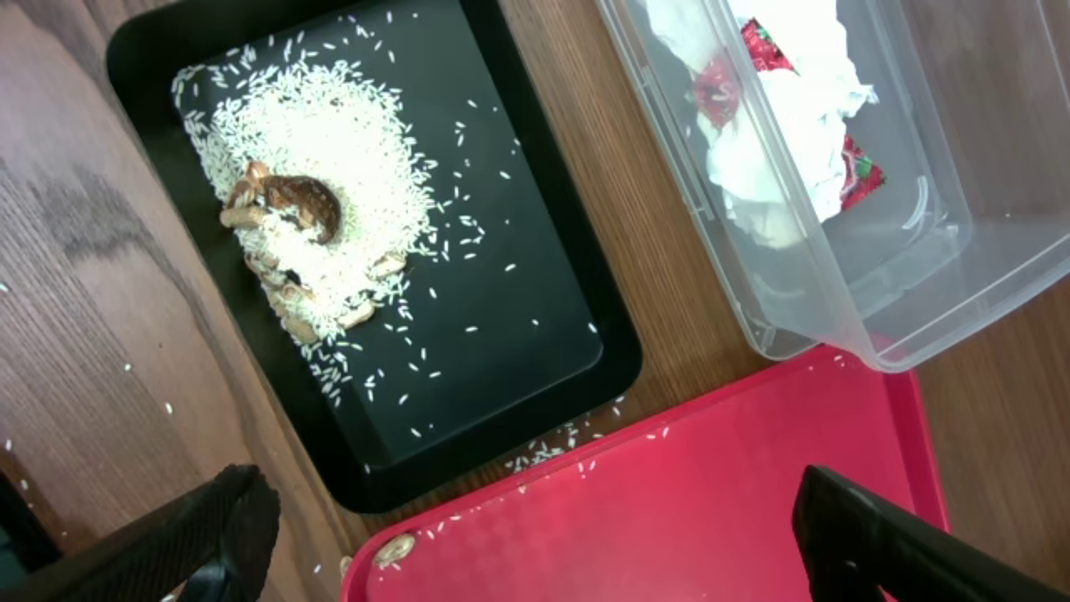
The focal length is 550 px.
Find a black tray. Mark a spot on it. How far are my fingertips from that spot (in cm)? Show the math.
Where the fingertips would meet: pixel (529, 494), depth ≈ 9.5 cm
Black tray: pixel (529, 375), depth ≈ 34.0 cm
Ahead = object depth - fingertip depth = 34.0 - 9.5 = 24.5 cm
Right of the fingertips ≈ -0.3 cm
Down from the fingertips ≈ 1.2 cm
Distance = √(ahead² + right² + down²) = √(24.5² + (-0.3)² + 1.2²) = 24.5 cm
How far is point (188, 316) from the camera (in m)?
0.300
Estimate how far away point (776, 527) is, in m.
0.385
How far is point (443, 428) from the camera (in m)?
0.333
